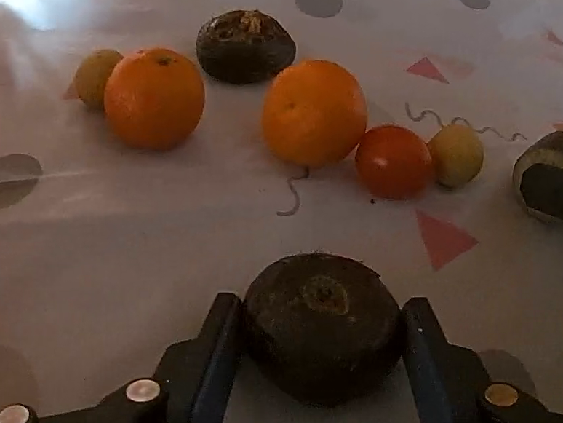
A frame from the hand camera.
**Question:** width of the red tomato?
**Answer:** To fit around the red tomato, the fingers should spread 2.9 centimeters.

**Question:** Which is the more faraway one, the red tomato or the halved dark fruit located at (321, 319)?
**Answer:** Between the red tomato and the halved dark fruit located at (321, 319), the greater distance from the camera belongs to the red tomato.

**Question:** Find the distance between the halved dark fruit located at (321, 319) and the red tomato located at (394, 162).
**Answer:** Straight-line distance, the halved dark fruit located at (321, 319) to the red tomato located at (394, 162): 7.0 centimeters.

